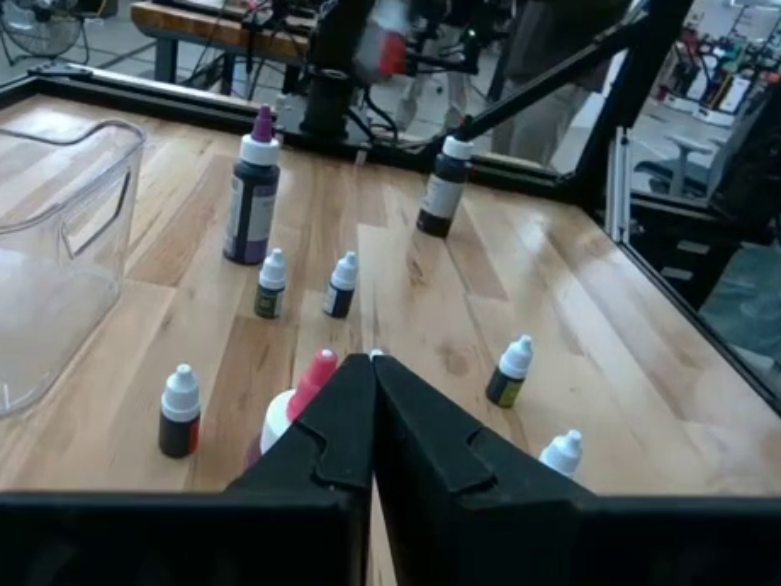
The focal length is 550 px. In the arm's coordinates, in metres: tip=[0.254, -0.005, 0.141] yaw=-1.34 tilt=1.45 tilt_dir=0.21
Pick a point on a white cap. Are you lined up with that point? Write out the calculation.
White cap: at (182, 384)
Where the gripper would land if lowered straight down: below the picture
Gap right in the picture ≈ -0.059 m
Gap up in the picture ≈ 0.112 m
Picture right, in the arm's axes = (cos(yaw), sin(yaw)) = (cos(-1.34), sin(-1.34)) = (0.229, -0.973)
Picture up, in the arm's axes = (-sin(yaw), cos(yaw)) = (0.973, 0.229)
Move = gap right × picture right + gap up × picture up = -0.059 × (0.229, -0.973) + 0.112 × (0.973, 0.229) = (0.095, 0.083) m
Goal = tip + move = (0.254, -0.005) + (0.095, 0.083) = (0.349, 0.078) m
Length of the move = √(0.095² + 0.083²) = 0.126 m
Lined up (within 0.02 m)? 0.126 ≥ 0.02, so no
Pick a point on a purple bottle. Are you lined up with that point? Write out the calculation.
Purple bottle: at (253, 184)
Where the gripper would land if lowered straight down: below the picture
Gap right in the picture ≈ -0.055 m
Gap up in the picture ≈ 0.300 m
Picture right, in the arm's axes = (cos(yaw), sin(yaw)) = (cos(-1.34), sin(-1.34)) = (0.229, -0.973)
Picture up, in the arm's axes = (-sin(yaw), cos(yaw)) = (0.973, 0.229)
Move = gap right × picture right + gap up × picture up = -0.055 × (0.229, -0.973) + 0.300 × (0.973, 0.229) = (0.279, 0.122) m
Goal = tip + move = (0.254, -0.005) + (0.279, 0.122) = (0.533, 0.117) m
Length of the move = √(0.279² + 0.122²) = 0.305 m
Lined up (within 0.02 m)? 0.305 ≥ 0.02, so no
